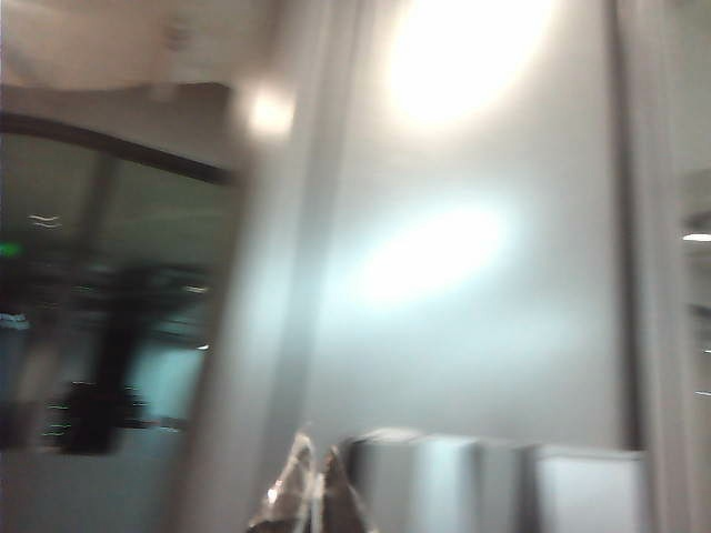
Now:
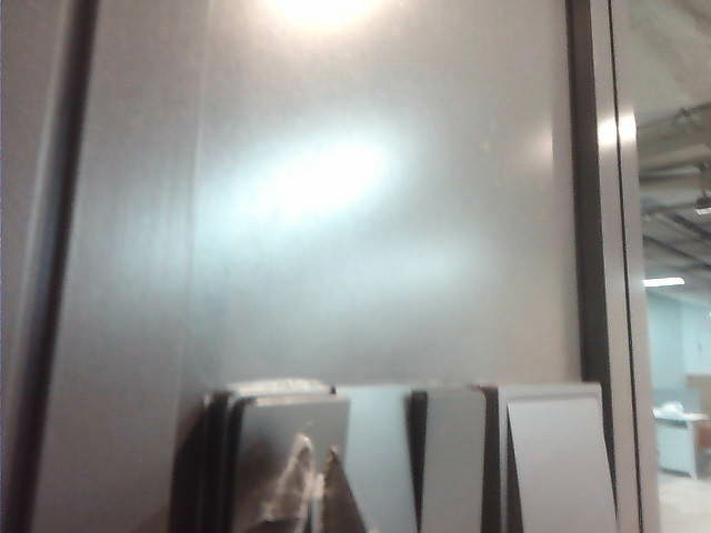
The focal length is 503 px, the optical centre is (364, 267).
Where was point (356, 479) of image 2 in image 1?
[420, 496]
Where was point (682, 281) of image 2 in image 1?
out of view
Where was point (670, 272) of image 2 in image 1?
out of view
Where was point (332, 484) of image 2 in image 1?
on the gripper
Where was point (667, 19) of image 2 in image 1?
out of view
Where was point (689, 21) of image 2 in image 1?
out of view
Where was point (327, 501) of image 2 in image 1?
on the gripper
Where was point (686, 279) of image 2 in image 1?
out of view
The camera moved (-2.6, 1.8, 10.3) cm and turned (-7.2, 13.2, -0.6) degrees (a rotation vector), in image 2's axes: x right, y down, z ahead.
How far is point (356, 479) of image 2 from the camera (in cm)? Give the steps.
Same point in image 1: (420, 496)
Lens distortion: small
Corrected for the turn = (420, 496) rotated by (7.2, -13.2, 0.6) degrees = (302, 423)
Shift in y = 423 - 479 = -56 px
Pixels from centre = 423 - 267 = 156 px
Depth = (focal length · move down - pixels from centre · move ahead) / shift = (503 · 1.8 - 156 · 10.3) / (-56) = (905.4 - 1606.8) / (-56) = -701.4 / (-56) = 12.5 cm
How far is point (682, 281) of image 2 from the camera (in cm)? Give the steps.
Same point in image 1: out of view, so can't triangulate
Estimated depth ≈ 312.7 cm
